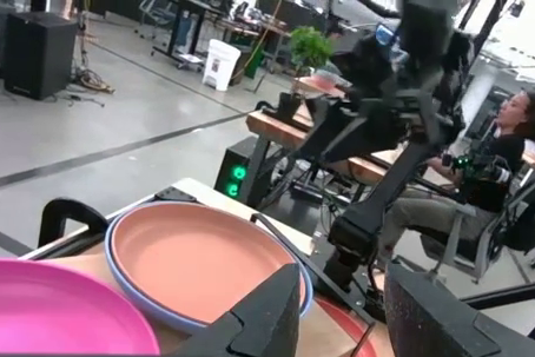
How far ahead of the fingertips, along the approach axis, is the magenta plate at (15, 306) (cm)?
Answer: Roughly 12.8 cm.
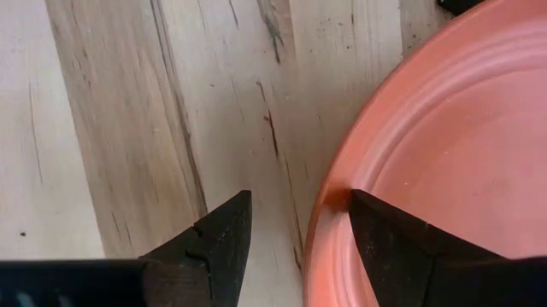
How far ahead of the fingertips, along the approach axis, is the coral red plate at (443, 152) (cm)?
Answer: Roughly 0.8 cm.
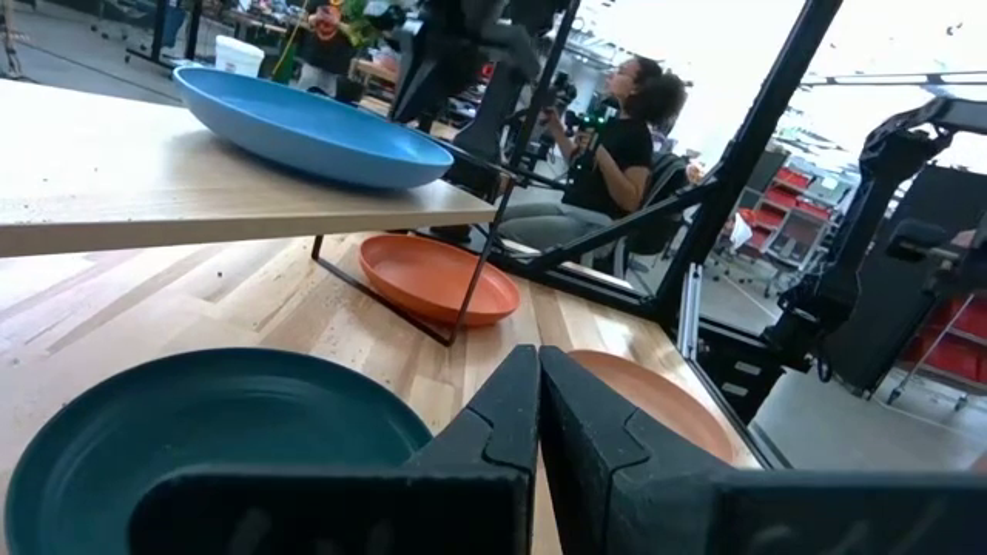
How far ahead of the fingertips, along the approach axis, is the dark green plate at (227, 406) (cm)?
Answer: Roughly 15.8 cm.
